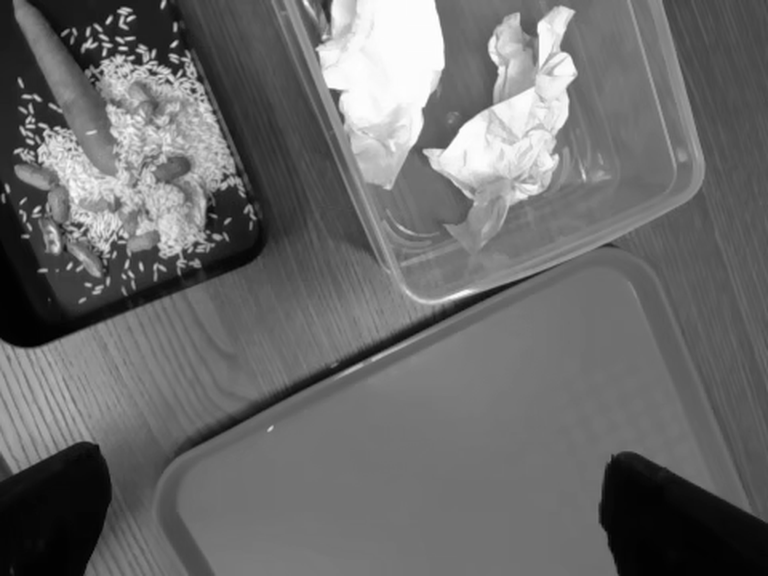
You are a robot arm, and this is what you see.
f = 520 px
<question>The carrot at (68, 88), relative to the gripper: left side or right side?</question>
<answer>Left.</answer>
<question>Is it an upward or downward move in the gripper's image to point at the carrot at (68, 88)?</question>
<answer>Up.</answer>
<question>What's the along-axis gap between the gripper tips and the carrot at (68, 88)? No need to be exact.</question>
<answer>27 centimeters.</answer>
